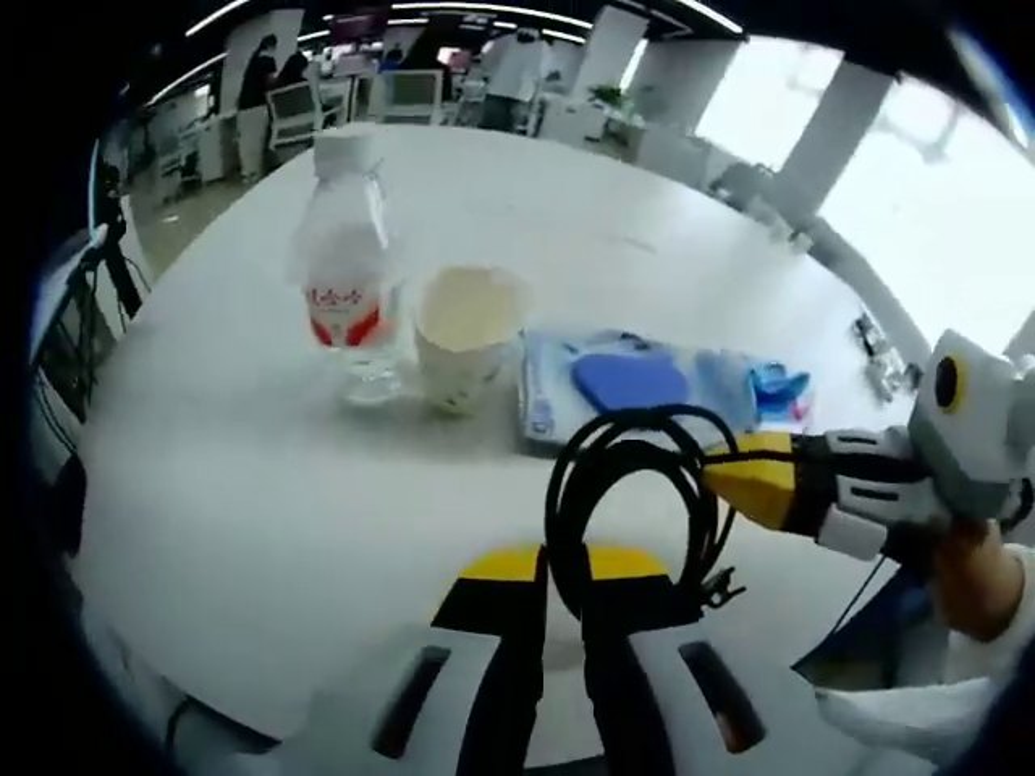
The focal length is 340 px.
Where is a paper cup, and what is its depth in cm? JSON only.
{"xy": [469, 322], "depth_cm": 18.3}
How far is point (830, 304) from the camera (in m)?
0.758
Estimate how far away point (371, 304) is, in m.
0.152
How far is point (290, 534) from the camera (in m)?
0.153
